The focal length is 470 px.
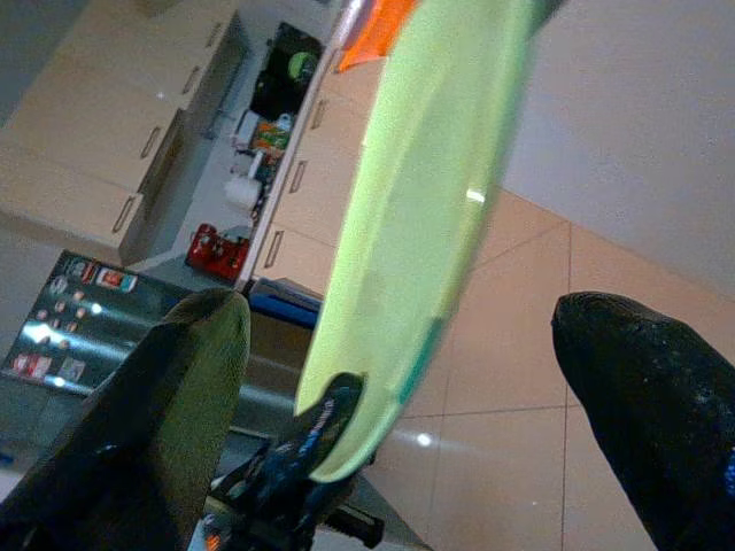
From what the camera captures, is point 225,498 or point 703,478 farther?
point 225,498

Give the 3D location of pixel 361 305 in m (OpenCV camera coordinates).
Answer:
(-0.003, 0.019, 0.257)

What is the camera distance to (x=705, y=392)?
6.3 cm

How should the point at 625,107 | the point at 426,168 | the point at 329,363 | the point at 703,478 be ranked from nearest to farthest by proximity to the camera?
the point at 703,478 → the point at 426,168 → the point at 329,363 → the point at 625,107

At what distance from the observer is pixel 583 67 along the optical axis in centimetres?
44.2

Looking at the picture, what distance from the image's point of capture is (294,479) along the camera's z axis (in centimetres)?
18.8

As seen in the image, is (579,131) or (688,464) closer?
(688,464)

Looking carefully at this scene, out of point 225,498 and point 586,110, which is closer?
point 225,498

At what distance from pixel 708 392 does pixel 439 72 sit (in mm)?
181

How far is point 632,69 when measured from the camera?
437mm

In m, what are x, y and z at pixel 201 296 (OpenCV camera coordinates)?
(-0.033, 0.005, 0.094)

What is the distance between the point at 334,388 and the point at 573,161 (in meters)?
0.486

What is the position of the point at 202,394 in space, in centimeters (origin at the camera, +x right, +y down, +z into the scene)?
(-2.7, 2.0, 7.6)

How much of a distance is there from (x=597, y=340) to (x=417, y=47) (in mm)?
200

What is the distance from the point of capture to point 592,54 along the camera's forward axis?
429 mm

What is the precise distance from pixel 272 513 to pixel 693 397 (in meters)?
0.180

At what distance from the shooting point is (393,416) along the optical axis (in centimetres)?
15.6

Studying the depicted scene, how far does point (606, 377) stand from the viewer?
0.078 m

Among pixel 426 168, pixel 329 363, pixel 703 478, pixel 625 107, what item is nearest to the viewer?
pixel 703 478

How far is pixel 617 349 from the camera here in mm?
77

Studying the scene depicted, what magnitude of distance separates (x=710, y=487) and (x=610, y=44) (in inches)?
18.34

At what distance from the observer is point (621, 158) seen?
54.1cm

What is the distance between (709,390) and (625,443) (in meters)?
0.015
